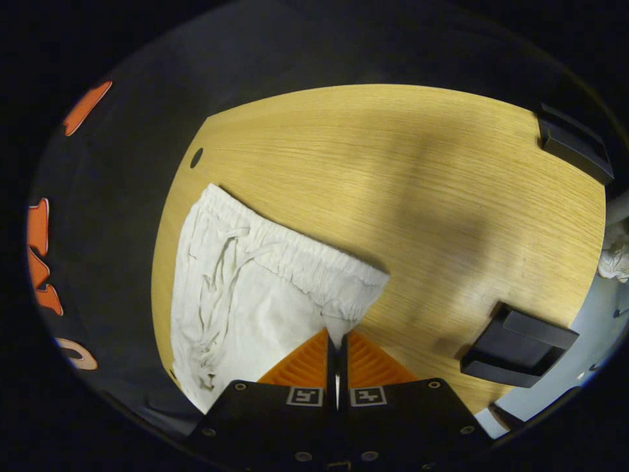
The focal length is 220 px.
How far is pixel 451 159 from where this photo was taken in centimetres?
11.8

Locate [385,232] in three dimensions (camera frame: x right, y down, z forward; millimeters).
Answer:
(49, -3, 140)

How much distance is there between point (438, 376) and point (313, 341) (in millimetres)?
96

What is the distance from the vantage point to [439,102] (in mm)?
124

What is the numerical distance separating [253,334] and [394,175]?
0.663 feet

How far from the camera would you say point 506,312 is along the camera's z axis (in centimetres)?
7.9

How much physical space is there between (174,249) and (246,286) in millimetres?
283

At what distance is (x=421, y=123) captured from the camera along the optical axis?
0.438 ft

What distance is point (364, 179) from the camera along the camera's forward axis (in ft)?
0.510

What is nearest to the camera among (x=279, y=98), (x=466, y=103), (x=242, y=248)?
(x=466, y=103)

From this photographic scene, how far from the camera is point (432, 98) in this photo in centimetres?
12.8

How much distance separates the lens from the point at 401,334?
4.70 inches

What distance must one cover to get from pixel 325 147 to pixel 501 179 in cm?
15.6

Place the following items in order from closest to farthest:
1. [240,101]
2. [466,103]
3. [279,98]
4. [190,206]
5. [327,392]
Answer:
[327,392] → [466,103] → [279,98] → [190,206] → [240,101]

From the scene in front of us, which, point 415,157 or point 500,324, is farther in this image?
point 415,157

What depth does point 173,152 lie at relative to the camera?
0.428 meters

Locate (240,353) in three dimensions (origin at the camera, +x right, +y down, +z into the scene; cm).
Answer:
(-8.7, 14.7, 18.9)

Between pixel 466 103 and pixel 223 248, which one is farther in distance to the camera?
pixel 223 248

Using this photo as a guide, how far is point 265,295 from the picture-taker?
0.177 meters

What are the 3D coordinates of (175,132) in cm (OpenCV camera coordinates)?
(-37.6, -31.1, 39.8)

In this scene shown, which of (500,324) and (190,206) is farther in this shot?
(190,206)

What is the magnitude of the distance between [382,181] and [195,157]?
43.9cm

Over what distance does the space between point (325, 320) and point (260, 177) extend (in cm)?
18.5
